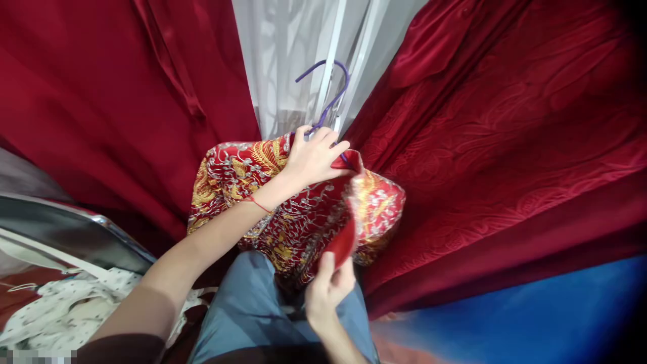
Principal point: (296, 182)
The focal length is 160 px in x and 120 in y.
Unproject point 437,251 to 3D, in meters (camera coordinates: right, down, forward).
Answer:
(0.226, 0.148, 0.256)

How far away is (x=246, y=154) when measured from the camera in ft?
0.946

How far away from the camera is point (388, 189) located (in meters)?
0.267

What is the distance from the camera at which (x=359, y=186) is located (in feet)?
0.714

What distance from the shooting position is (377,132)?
309 millimetres

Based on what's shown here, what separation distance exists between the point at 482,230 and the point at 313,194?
24.1 cm

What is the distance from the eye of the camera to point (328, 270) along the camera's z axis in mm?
216

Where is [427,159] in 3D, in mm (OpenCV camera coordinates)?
(208, -48, 254)

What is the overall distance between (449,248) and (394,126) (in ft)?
0.889

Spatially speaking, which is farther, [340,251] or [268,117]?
[268,117]

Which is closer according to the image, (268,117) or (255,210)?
(255,210)

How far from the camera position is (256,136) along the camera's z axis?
0.514 m

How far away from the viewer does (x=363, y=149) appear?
0.345 meters

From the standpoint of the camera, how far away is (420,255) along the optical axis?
28.0 centimetres

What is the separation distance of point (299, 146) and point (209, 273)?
3.196 ft

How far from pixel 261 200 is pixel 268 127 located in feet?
1.371

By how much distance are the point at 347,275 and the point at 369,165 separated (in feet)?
0.882

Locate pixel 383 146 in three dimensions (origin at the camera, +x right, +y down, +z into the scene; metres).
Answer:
(0.166, -0.093, 0.308)

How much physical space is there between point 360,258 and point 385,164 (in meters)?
0.437

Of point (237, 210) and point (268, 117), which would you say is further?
point (268, 117)

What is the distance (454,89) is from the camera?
20.7cm
